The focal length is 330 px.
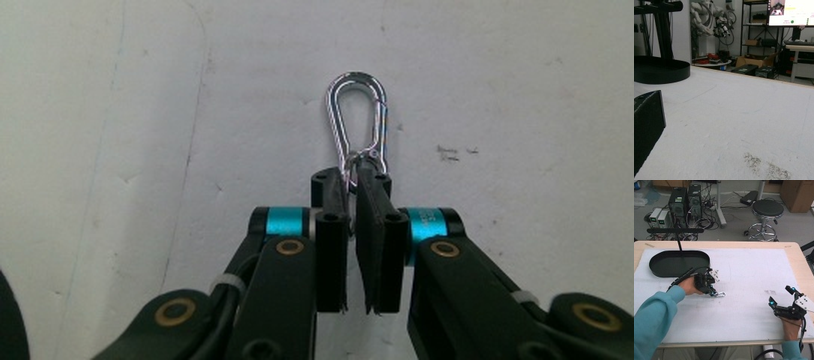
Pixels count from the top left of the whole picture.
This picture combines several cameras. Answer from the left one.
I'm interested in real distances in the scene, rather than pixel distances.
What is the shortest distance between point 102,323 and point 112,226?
0.035 m

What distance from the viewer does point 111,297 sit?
120 mm

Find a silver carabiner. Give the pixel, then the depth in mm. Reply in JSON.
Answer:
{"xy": [359, 122], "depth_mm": 127}

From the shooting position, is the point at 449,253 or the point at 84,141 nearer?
the point at 449,253

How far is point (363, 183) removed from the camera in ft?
0.299

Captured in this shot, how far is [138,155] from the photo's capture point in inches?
5.00

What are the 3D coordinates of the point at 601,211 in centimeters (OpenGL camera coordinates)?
(10.7, -1.2, -12.2)

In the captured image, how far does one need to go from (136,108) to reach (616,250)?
192mm

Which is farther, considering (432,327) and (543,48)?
(543,48)

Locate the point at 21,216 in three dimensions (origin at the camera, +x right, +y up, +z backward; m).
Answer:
(-0.114, -0.014, -0.124)

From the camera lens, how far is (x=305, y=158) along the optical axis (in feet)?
0.413

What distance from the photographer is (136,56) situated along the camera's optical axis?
0.132 metres

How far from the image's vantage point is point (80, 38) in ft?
0.438

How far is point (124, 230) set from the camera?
0.123 m

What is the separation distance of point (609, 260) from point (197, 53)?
0.177 metres

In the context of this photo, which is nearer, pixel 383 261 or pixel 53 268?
pixel 383 261

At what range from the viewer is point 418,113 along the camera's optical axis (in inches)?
5.01

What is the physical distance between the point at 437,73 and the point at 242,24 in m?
0.081
